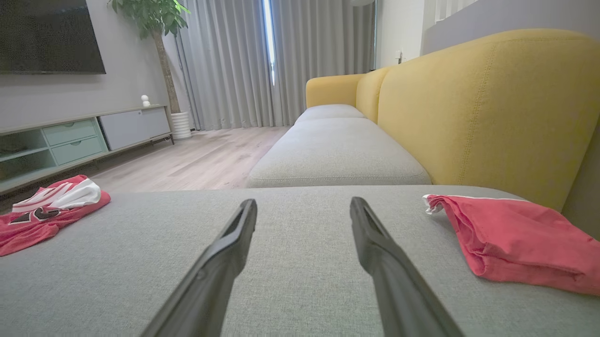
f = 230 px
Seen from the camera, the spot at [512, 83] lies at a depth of 0.48 metres.
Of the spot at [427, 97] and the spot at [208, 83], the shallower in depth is the spot at [427, 97].
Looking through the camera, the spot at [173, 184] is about 1.67 metres away.
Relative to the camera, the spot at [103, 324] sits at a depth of 0.22 metres.
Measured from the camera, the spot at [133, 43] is 2.74 metres away.
